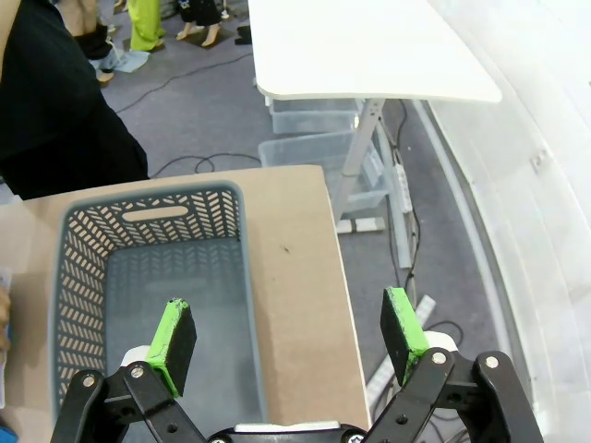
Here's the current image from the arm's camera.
Operator: Find the distance between the surface at (419, 134) and the camera.
Robot: 179.7 centimetres
Operator: Distance of the surface at (23, 106) from the lens?
Robot: 44.9 centimetres
Operator: distance from camera to the surface at (98, 134)?
Robot: 64.3 centimetres
Operator: How far is the surface at (163, 107) from where the picture was taken?
Robot: 176.0 centimetres
Operator: Need depth of the surface at (376, 115) from the camera.
Robot: 82.8 centimetres
Operator: Is the surface at (413, 205) nearer to the camera than the surface at (243, 373), or the other way round?
Robot: the surface at (243, 373)
Operator: I'd like to know the distance between the surface at (419, 134) and the surface at (23, 106).
Robot: 184.8 centimetres
